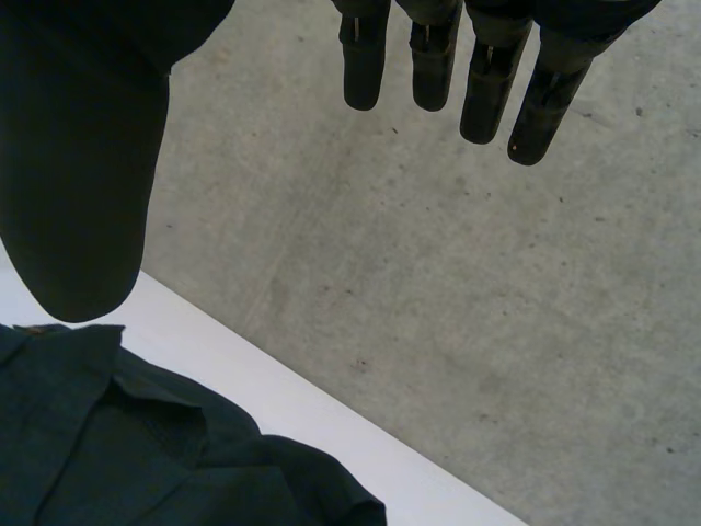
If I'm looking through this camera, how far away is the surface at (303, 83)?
I'd estimate 70.1 centimetres.

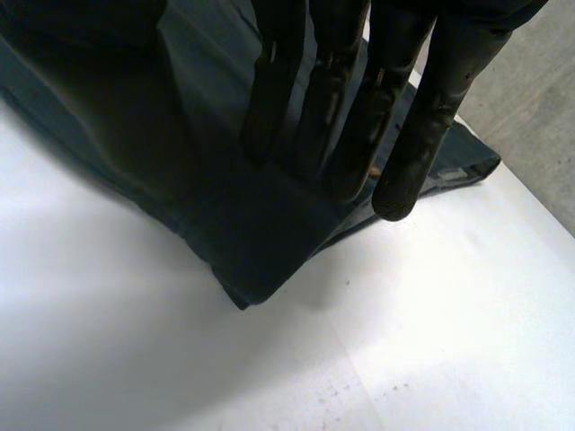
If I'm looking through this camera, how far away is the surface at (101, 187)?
I'd estimate 14.0 centimetres.

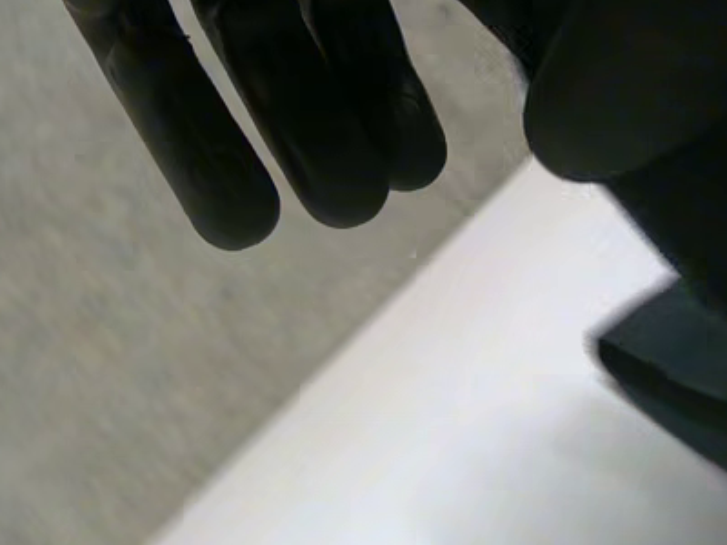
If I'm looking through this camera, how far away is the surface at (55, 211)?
I'd estimate 56.5 centimetres.

